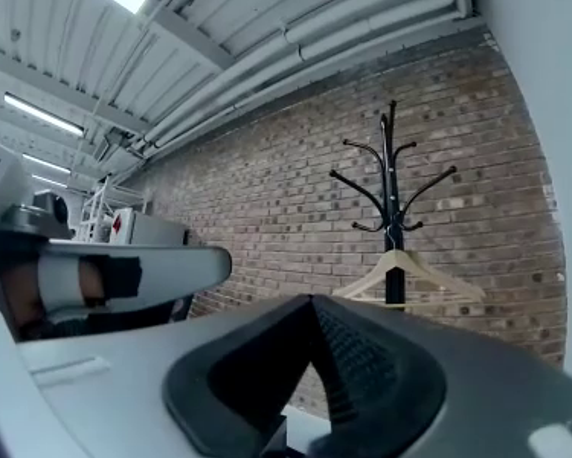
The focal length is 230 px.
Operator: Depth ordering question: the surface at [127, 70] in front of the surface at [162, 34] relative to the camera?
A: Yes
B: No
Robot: B
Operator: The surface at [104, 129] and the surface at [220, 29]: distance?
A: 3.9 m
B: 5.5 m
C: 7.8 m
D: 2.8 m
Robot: D
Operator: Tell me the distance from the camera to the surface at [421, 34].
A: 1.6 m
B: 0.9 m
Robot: B
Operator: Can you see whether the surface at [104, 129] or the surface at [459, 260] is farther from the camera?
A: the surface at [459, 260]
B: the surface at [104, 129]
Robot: B
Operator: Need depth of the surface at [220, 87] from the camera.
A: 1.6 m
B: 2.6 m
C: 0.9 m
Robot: A
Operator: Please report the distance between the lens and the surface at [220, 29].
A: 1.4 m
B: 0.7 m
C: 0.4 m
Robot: A
